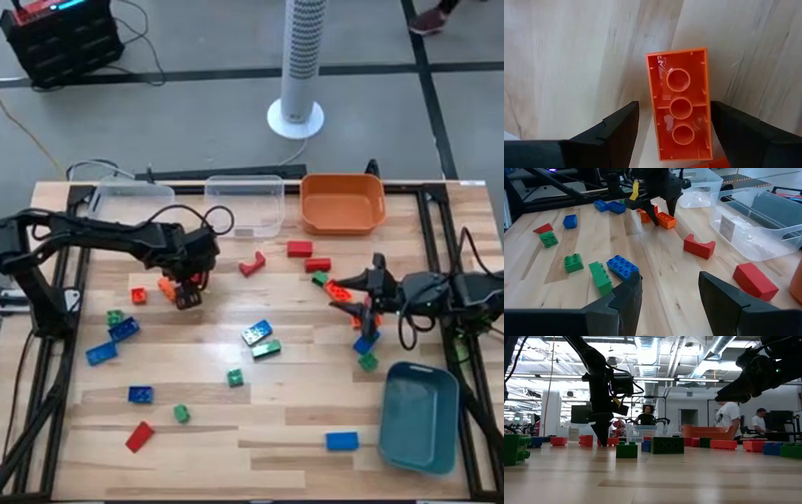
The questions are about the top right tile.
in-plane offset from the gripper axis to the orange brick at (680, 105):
Right 2 mm; up 13 mm
